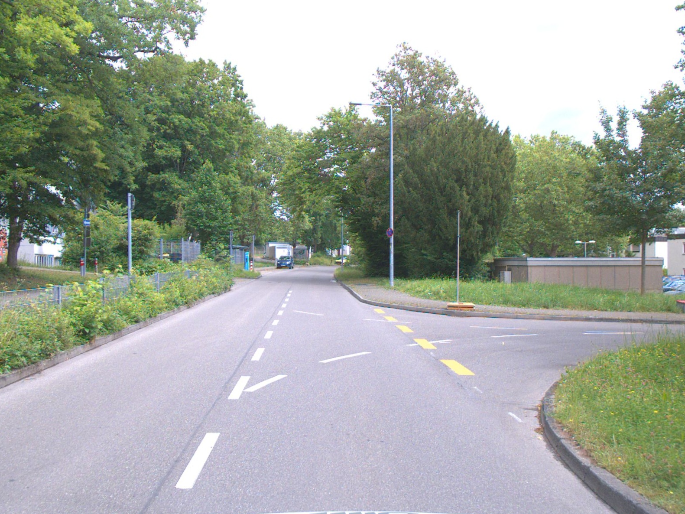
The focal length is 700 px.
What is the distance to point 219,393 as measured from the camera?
798 cm

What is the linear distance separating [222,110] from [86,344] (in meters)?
59.9

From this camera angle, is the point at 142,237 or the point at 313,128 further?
the point at 313,128

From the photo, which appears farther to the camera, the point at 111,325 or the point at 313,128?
the point at 313,128

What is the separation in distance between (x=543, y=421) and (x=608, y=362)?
226cm

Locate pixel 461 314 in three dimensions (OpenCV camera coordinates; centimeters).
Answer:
(371, 171, 2193)

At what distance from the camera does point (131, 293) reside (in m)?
15.4

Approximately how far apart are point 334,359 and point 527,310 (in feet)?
41.7

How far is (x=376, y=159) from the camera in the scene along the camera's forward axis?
4215cm

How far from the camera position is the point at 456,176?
3429 centimetres

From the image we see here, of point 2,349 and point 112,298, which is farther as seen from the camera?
point 112,298

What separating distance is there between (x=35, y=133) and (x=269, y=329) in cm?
1037

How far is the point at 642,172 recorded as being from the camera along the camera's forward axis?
26.9m

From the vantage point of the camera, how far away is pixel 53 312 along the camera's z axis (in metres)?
10.4

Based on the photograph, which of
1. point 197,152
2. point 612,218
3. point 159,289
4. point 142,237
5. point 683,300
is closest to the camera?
point 159,289

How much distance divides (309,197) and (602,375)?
36996mm

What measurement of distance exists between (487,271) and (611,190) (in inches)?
430

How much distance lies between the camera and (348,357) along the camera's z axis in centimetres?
1127

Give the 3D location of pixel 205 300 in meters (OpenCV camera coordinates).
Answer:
(-4.71, 1.42, 23.98)

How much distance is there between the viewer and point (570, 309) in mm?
23103

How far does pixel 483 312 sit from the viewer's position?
2165 cm

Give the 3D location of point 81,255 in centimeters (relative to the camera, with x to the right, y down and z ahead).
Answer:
(-1595, -11, 4242)

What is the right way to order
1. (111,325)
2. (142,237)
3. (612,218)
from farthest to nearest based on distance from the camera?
(142,237) → (612,218) → (111,325)
